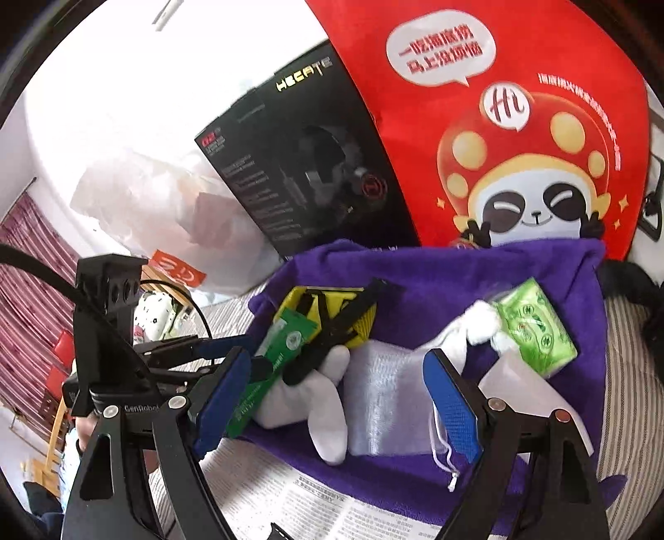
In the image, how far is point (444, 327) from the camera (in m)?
0.202

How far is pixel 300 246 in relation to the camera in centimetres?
33.4

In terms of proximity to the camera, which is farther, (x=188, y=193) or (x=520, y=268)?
(x=188, y=193)

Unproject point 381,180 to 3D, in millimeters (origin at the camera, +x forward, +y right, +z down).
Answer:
(212, 39, -90)

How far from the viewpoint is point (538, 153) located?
0.385ft

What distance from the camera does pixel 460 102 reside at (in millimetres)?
123

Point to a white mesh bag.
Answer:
(382, 398)

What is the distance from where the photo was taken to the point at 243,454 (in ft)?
0.674

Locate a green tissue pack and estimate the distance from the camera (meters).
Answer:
(535, 327), 0.134 meters

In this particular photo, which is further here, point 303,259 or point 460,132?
point 303,259

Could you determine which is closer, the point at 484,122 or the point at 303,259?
the point at 484,122

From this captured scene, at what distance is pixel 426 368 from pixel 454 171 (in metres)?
0.144

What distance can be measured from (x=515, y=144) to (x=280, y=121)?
19.3cm

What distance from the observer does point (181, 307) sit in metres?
1.019

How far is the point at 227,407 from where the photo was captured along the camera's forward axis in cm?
8.3

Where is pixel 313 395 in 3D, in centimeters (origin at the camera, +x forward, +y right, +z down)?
(18.5, -1.8, 8.8)

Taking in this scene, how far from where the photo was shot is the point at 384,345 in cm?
19.1

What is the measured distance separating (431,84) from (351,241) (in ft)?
0.626

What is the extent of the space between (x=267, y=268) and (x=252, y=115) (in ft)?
0.773
